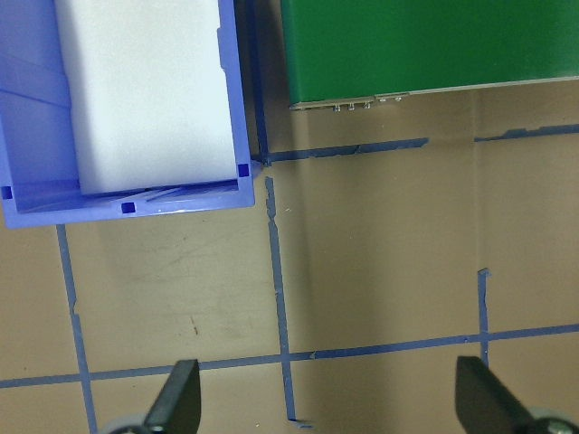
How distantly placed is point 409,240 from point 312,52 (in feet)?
0.772

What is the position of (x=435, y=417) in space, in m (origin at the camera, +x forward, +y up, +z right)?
(0.514, -0.246, 0.175)

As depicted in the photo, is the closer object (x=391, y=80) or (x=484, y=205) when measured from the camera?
(x=391, y=80)

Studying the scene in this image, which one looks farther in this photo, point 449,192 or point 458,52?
point 449,192

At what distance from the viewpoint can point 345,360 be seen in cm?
50.3

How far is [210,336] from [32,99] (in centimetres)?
30.8

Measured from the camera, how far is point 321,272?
0.488m

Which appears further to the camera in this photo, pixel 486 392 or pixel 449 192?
pixel 449 192

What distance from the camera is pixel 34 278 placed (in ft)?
1.594

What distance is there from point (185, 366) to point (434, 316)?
0.422 meters

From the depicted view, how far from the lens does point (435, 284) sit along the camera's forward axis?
491 mm

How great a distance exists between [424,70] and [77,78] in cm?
34.4

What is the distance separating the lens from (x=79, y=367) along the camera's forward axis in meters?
0.502

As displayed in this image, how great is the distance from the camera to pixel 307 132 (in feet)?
1.528

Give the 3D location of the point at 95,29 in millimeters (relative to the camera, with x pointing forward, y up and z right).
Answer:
(421, 190, -199)

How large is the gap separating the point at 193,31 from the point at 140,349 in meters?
0.364

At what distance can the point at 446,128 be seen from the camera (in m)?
0.467

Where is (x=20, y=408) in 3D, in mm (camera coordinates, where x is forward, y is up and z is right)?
(508, -233, -333)

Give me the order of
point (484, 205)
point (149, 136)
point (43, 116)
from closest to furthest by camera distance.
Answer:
point (43, 116), point (149, 136), point (484, 205)

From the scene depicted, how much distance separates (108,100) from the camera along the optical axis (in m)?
0.430

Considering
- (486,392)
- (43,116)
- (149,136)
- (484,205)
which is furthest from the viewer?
(484,205)

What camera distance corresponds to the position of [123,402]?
20.02 inches

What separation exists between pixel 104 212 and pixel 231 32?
0.566ft
